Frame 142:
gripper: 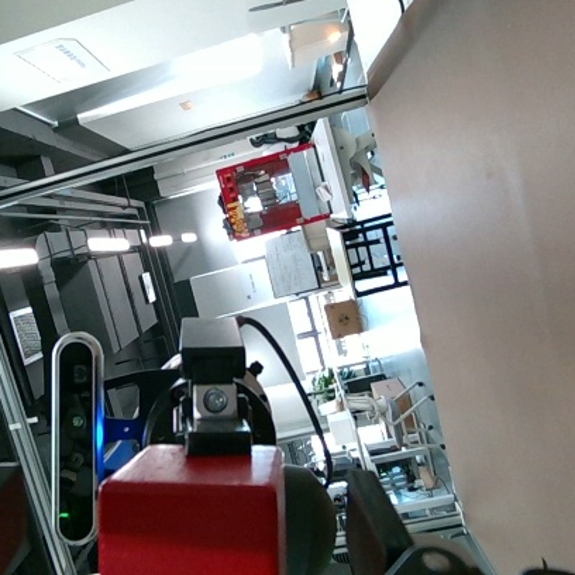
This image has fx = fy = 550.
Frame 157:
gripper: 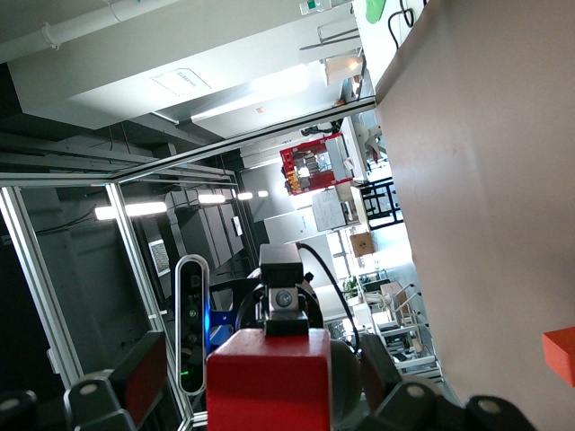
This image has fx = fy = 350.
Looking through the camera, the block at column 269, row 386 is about 5.5 inches away.
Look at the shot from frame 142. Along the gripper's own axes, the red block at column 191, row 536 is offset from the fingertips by 0.0 inches right, 0.3 inches down and 0.7 inches back.
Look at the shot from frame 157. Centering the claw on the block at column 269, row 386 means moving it 0.1 inches right and 0.2 inches down.
